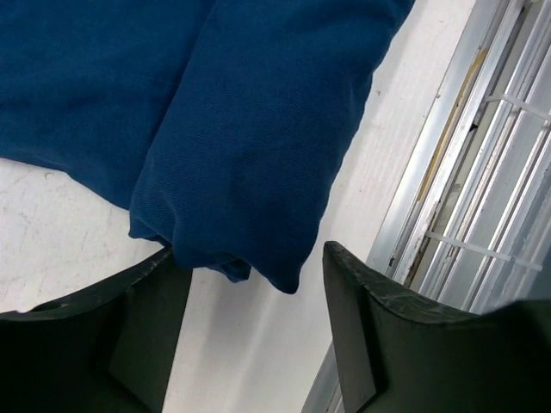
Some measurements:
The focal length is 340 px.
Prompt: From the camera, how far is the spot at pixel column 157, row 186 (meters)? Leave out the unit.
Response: 0.131

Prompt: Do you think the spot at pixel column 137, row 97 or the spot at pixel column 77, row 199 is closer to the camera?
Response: spot at pixel column 137, row 97

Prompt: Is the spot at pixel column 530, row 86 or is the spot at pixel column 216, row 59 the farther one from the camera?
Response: spot at pixel column 530, row 86

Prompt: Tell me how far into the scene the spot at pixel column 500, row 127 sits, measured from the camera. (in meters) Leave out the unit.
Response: 0.229

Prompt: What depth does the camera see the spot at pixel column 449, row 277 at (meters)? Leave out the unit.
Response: 0.240

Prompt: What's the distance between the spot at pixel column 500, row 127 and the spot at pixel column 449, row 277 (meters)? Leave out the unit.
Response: 0.109

